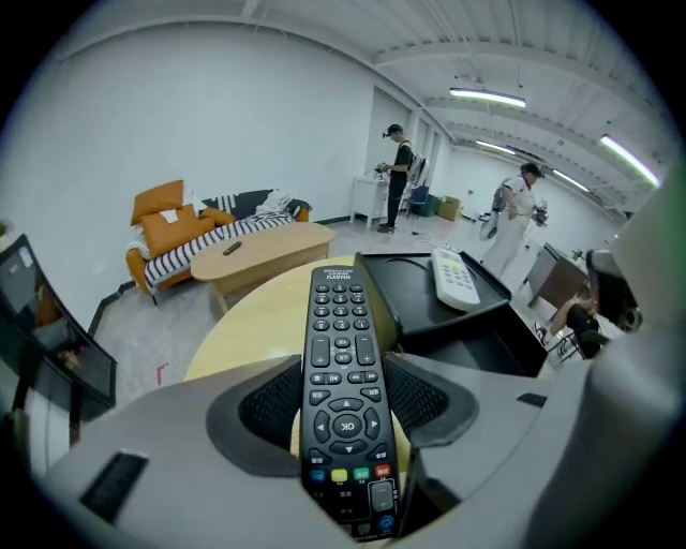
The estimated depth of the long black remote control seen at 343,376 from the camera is 8 cm.
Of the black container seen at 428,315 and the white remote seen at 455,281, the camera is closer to the black container.
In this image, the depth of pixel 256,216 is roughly 158 cm.
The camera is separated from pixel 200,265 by 75 cm.
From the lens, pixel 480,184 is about 411 cm away.
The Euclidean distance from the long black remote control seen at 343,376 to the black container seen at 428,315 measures 12 cm.
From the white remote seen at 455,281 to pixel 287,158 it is 228 cm.
